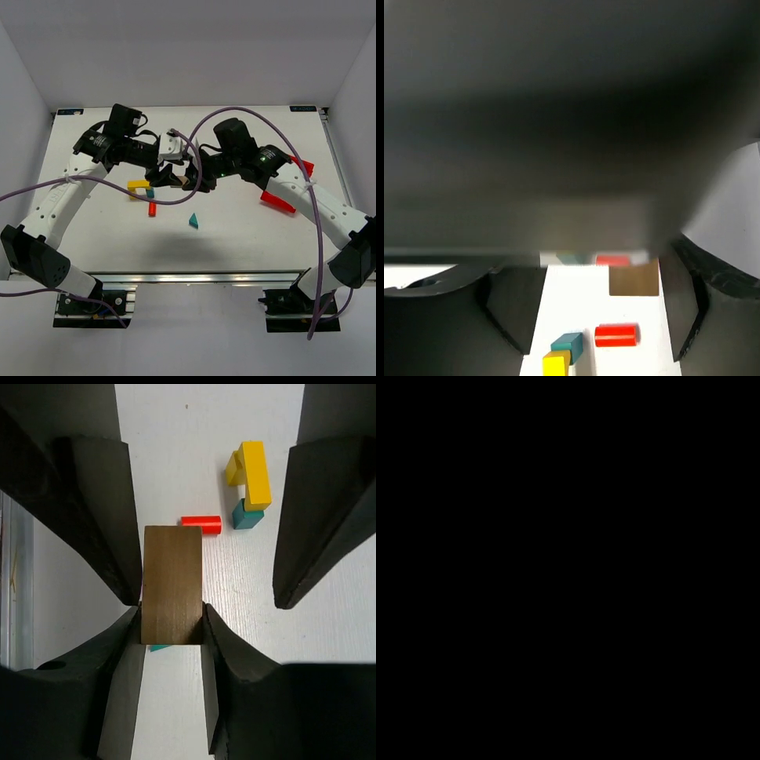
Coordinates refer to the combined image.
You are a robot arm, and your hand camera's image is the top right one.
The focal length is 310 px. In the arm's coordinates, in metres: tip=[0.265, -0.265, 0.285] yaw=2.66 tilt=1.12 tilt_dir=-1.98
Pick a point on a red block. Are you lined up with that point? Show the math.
Red block: at (616, 335)
Where the gripper would land if lowered straight down: (642, 249)
Error right in the picture ≈ -0.033 m
Error up in the picture ≈ -0.105 m
Picture right, in the arm's axes = (cos(yaw), sin(yaw)) = (cos(2.66), sin(2.66)) = (-0.886, 0.463)
Picture up, in the arm's axes = (-sin(yaw), cos(yaw)) = (-0.463, -0.886)
Move = error right * picture right + error up * picture up = -0.033 * (-0.886, 0.463) + (-0.105) * (-0.463, -0.886) = (0.078, 0.078) m
Target = tip + move = (0.265, -0.265) + (0.078, 0.078) = (0.343, -0.187) m
Length of the move = sqrt(0.078^2 + 0.078^2) = 0.110 m
Lined up (within 0.02 m)? 0.110 >= 0.02, so no
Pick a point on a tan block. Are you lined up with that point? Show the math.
Tan block: at (633, 280)
Where the gripper would land if lowered straight down: (642, 249)
Error right in the picture ≈ 0.013 m, after correcting for the viewing angle (in raw pixels, the point is left of the landing spot)
Error up in the picture ≈ -0.026 m
Picture right, in the arm's axes = (cos(yaw), sin(yaw)) = (cos(2.66), sin(2.66)) = (-0.886, 0.463)
Picture up, in the arm's axes = (-sin(yaw), cos(yaw)) = (-0.463, -0.886)
Move = error right * picture right + error up * picture up = 0.013 * (-0.886, 0.463) + (-0.026) * (-0.463, -0.886) = (0.001, 0.029) m
Target = tip + move = (0.265, -0.265) + (0.001, 0.029) = (0.266, -0.236) m
Length of the move = sqrt(0.001^2 + 0.029^2) = 0.029 m
Lined up (within 0.02 m)? 0.029 >= 0.02, so no
